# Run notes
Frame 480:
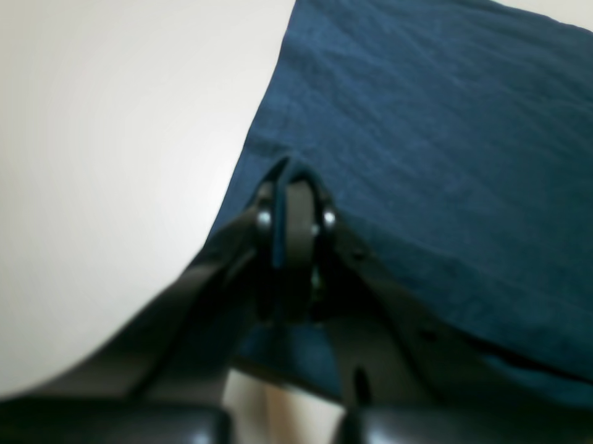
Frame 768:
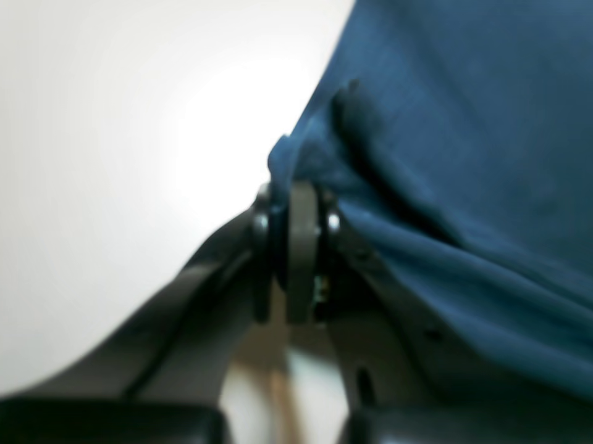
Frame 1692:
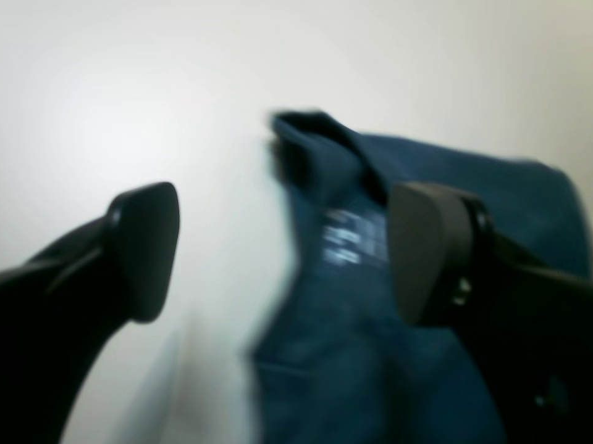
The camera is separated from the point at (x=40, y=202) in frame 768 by 5.5 inches.
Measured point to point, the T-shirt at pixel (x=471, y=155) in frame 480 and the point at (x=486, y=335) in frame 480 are 4.3 inches apart.
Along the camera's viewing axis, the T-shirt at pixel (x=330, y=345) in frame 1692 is 6.9 inches out.
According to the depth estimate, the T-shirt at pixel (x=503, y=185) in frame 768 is 6.4 inches from the camera.
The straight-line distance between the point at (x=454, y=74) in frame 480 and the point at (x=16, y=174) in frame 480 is 11.2 inches.
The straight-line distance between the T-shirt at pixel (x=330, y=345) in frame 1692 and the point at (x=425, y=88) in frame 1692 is 8.2 inches.
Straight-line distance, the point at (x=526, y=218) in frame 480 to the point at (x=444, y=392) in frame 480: 7.8 inches.
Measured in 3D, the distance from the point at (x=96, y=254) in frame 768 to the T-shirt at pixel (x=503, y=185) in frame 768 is 7.3 inches.
